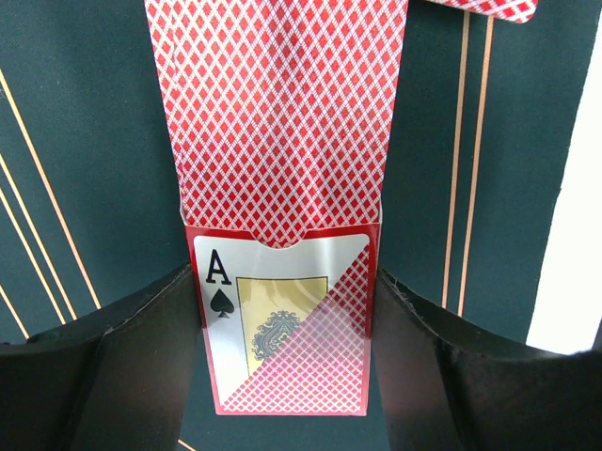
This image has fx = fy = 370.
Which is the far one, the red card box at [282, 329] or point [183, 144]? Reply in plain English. When the red card box at [282, 329] and point [183, 144] are compared by camera distance, the farther is the red card box at [282, 329].
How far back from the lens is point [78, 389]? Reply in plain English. The distance from the camera to point [78, 389] is 6.2 cm.
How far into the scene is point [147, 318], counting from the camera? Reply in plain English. From where the picture was taken, point [147, 318] is about 9.0 cm away.
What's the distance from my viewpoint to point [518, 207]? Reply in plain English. Point [518, 207] has a depth from the camera of 14.0 cm.
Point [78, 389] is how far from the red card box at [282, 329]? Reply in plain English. The distance of the red card box at [282, 329] from point [78, 389] is about 7.8 cm.
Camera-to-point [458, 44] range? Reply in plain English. From the lens, point [458, 44] is about 11.6 cm away.
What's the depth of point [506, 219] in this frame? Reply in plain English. The distance from the camera to point [506, 219] is 14.2 cm.
